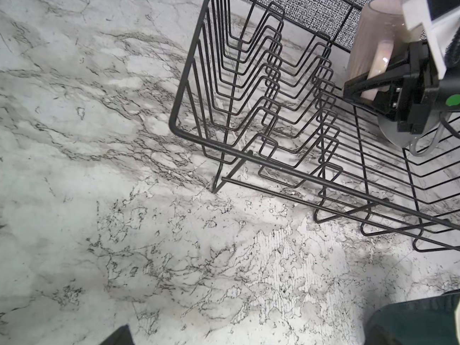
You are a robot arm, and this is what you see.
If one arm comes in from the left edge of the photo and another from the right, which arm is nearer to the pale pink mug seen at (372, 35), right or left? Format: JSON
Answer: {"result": "right"}
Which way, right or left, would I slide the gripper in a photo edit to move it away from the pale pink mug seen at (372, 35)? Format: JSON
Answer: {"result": "left"}
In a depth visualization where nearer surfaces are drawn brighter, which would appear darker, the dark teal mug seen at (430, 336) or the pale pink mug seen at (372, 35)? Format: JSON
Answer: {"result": "the pale pink mug"}
